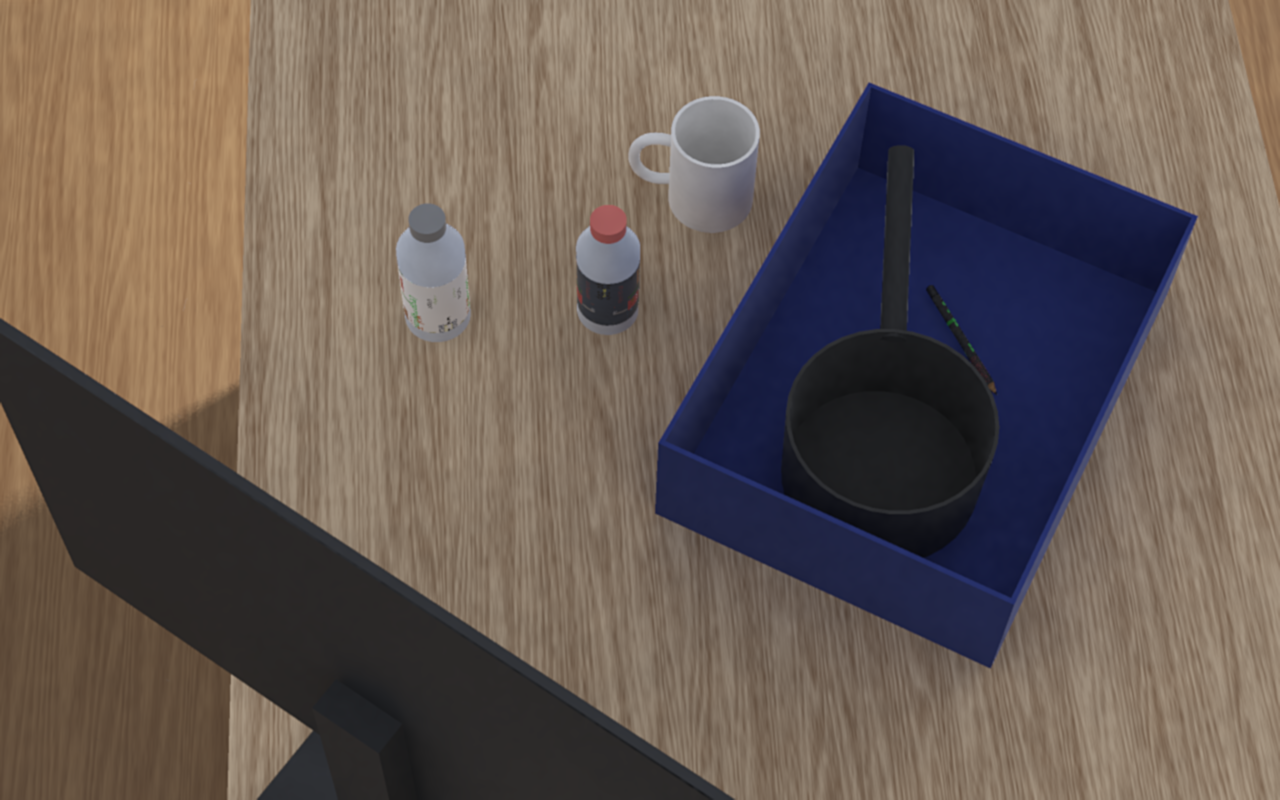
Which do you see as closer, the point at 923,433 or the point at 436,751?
the point at 436,751

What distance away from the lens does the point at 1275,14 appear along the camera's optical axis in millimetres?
3358

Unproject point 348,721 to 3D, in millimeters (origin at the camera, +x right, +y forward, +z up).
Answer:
(-190, 1490, -210)

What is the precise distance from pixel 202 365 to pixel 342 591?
1.725 meters

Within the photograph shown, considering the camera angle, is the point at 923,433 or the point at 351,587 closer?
the point at 351,587

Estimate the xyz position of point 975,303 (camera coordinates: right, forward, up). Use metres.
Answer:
(0.292, 1.989, 0.084)

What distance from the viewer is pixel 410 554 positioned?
186.2 cm

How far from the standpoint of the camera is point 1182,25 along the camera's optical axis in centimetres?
215.2

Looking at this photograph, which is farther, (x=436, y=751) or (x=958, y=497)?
(x=958, y=497)

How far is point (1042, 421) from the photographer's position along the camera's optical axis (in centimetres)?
193.1

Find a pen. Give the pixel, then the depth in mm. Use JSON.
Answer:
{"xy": [960, 336], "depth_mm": 1963}

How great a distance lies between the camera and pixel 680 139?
2002mm

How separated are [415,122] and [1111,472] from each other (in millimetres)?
697

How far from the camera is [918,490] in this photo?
1.891 meters

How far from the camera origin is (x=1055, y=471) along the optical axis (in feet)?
6.256

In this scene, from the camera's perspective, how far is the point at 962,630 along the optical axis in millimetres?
1789

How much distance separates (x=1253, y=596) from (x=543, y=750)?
0.748 metres

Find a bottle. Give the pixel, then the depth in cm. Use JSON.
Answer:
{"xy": [608, 272], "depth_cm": 188.8}

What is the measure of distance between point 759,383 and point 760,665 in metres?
0.259
